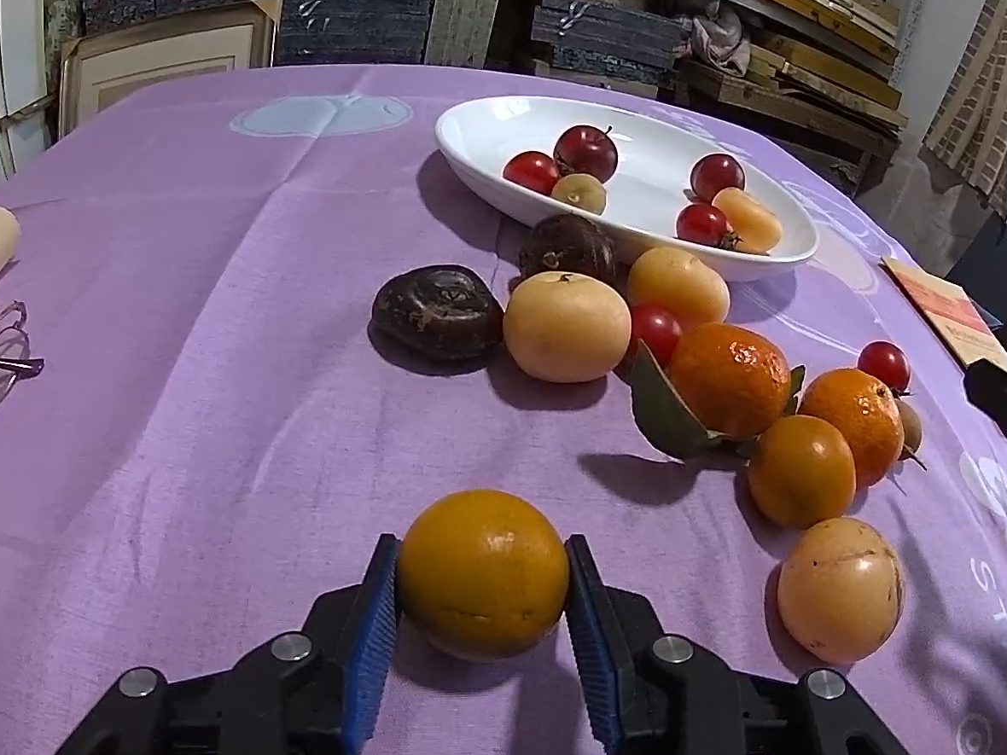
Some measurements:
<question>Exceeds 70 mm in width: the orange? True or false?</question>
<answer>False.</answer>
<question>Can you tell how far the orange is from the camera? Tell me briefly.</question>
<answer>Estimated at 97 mm.</answer>
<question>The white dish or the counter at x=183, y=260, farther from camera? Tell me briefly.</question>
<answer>The white dish.</answer>
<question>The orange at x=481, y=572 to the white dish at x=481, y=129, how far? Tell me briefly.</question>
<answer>Just about 322 mm.</answer>
